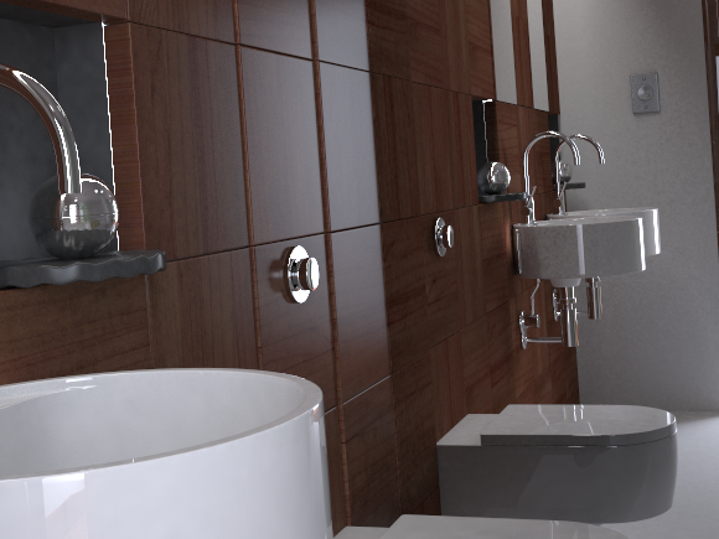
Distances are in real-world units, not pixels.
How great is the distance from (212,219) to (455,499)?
98 centimetres

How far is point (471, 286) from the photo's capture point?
225 centimetres

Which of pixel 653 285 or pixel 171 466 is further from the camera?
pixel 653 285

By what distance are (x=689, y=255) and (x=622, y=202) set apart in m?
0.16

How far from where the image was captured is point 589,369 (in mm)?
2188

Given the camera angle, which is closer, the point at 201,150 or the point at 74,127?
the point at 74,127

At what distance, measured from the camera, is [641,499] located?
2.18 meters

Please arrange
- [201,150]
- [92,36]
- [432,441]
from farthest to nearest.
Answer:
[432,441]
[201,150]
[92,36]

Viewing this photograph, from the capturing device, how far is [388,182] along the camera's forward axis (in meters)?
2.29

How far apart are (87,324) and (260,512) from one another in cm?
58

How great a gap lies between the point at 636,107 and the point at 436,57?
0.42 metres

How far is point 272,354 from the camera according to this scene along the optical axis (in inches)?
70.3

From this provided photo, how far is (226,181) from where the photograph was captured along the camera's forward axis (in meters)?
1.66

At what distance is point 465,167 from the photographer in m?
2.23

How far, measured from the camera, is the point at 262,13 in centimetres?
179

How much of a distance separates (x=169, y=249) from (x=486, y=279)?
0.91 meters

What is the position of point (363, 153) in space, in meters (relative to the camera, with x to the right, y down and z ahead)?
(0.01, -0.24, 2.22)

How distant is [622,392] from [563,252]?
0.97ft

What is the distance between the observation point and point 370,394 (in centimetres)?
220

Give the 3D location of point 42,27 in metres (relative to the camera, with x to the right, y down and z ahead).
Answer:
(-0.42, -0.32, 1.43)

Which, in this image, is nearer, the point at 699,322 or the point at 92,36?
the point at 92,36

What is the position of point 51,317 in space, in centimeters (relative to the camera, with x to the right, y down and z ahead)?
(-34, 5, 125)

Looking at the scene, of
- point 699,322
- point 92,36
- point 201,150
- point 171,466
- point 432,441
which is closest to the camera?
point 171,466
